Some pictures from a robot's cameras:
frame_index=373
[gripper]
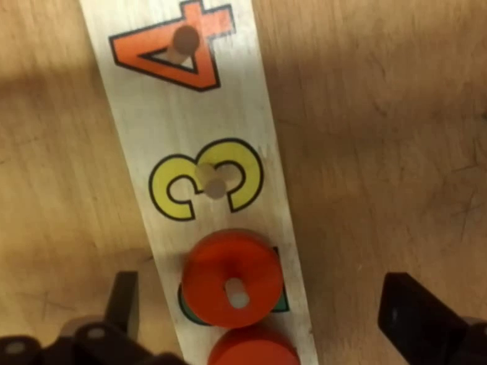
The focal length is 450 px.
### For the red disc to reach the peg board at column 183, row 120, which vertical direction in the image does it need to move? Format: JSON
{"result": "up"}

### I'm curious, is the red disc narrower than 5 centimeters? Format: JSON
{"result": true}

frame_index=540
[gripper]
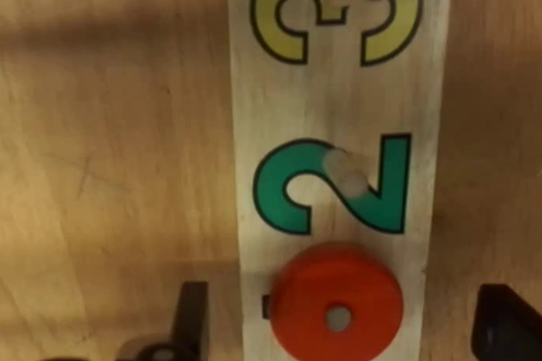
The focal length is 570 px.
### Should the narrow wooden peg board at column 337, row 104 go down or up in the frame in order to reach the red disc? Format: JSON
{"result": "down"}

